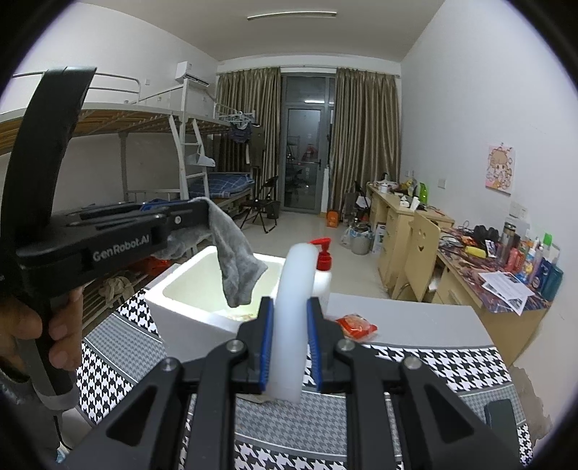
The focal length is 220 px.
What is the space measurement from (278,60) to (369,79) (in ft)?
5.293

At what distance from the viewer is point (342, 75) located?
9.272 ft

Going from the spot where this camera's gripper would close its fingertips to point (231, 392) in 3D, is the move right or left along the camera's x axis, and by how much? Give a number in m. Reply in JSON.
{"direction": "left", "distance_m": 0.021}

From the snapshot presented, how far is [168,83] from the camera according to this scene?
7.176 feet

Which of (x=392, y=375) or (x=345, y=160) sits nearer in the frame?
(x=392, y=375)

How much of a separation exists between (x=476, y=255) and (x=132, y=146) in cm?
330.6

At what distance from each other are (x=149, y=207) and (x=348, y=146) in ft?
12.172

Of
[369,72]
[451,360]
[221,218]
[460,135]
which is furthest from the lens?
[369,72]

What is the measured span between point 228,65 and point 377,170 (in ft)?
11.233

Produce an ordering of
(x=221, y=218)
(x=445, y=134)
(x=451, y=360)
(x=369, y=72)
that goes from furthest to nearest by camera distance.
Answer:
(x=369, y=72), (x=445, y=134), (x=451, y=360), (x=221, y=218)

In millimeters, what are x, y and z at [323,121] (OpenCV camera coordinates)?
(589, -2159, 3360)

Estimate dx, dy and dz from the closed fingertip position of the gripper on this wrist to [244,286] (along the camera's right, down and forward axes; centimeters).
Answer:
(-4.7, 0.4, 8.9)

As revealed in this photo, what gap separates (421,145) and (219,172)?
3.196 m

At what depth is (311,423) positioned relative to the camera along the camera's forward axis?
23.7 centimetres

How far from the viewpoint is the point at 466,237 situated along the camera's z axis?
3.221 feet

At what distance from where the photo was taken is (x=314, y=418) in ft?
0.802

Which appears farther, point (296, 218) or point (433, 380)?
point (296, 218)

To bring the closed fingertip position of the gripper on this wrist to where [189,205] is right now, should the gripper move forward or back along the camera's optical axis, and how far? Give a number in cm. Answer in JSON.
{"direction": "forward", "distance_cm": 3.0}

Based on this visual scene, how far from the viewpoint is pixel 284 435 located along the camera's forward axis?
0.218m

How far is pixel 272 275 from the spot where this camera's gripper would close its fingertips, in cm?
22.6

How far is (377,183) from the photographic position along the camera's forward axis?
9.613 ft

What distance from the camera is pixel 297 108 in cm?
336.7

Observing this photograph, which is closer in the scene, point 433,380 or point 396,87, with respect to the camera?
point 433,380

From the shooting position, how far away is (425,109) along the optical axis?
1968mm

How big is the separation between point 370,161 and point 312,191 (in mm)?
1175

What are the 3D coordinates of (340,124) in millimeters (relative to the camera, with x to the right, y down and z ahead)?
(835, -1999, 3189)

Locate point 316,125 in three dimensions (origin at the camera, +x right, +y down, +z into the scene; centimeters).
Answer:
(48.2, -210.7, 344.0)
